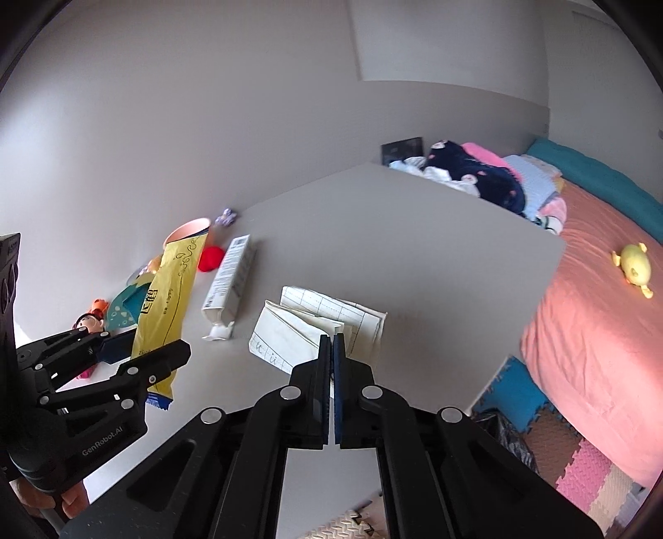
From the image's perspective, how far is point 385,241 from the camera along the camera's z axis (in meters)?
0.334

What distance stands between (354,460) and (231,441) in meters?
0.127

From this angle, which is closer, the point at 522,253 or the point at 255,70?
the point at 522,253

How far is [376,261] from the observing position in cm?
30.5

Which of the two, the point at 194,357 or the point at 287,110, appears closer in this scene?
the point at 194,357

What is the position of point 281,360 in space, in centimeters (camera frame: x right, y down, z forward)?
(-2.9, 4.6, 14.0)

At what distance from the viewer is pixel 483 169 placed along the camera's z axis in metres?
0.530

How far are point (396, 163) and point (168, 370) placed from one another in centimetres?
67.6

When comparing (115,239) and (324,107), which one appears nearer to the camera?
(115,239)

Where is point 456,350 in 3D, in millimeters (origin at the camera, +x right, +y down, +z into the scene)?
(111, 63, 201)

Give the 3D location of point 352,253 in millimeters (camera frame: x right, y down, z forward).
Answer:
(27, -34, 324)

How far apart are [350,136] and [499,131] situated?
0.943m

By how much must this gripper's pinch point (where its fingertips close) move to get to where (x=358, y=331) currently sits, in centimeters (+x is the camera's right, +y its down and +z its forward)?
(1.4, -0.7, 1.3)

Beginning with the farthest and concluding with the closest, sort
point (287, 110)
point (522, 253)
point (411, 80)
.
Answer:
1. point (411, 80)
2. point (287, 110)
3. point (522, 253)

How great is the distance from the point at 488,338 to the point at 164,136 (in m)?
0.545

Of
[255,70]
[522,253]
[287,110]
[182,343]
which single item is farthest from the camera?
[287,110]

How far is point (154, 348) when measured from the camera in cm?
13.2

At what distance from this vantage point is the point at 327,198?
1.507 feet

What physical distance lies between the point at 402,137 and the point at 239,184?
0.462 m

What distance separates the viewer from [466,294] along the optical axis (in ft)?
0.800

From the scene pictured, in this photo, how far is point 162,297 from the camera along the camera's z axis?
0.503ft

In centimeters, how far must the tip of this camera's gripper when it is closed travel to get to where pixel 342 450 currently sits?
9.2

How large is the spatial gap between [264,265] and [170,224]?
0.804ft

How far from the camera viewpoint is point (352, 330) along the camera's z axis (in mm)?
143

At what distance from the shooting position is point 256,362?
0.224 meters

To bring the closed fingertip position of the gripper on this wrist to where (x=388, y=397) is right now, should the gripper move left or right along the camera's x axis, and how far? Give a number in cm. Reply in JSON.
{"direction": "right", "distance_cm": 1.8}

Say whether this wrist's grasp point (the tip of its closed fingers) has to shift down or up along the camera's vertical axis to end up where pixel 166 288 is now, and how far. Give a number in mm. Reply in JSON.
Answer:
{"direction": "up", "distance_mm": 30}
